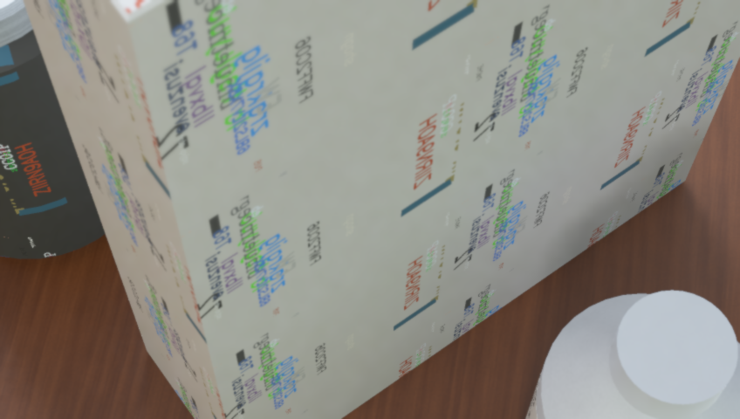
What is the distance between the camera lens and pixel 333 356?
1.445 feet

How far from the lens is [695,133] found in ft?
1.625

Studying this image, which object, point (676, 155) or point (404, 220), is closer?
point (404, 220)

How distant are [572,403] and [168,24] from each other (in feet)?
0.638

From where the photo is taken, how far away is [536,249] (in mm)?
485

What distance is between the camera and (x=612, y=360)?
0.386 meters

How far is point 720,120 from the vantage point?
1.795ft

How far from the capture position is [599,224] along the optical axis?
1.672ft

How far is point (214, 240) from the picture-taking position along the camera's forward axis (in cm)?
32.5

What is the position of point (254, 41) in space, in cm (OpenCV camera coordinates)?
(-2.0, -3.0, 26.9)

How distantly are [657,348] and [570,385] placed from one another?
3.3 cm

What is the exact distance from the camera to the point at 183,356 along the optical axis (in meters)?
0.426

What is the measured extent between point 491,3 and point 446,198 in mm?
87

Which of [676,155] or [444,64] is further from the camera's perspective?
[676,155]

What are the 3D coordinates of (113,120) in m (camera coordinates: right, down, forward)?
(-0.051, -0.018, 0.303)

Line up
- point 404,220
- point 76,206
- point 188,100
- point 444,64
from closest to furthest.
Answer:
point 188,100, point 444,64, point 404,220, point 76,206

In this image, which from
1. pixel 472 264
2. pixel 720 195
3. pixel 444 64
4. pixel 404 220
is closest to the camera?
pixel 444 64

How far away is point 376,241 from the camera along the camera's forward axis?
1.271 feet

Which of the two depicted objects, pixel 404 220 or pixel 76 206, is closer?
pixel 404 220

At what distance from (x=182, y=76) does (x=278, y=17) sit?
20mm

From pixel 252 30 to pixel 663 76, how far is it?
7.60 inches

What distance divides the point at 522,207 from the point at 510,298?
0.256 feet

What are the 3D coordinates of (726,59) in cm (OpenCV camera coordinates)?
(10.6, -4.4, 45.4)
